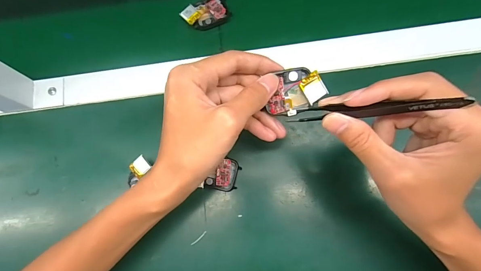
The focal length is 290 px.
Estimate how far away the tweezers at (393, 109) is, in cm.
20.4
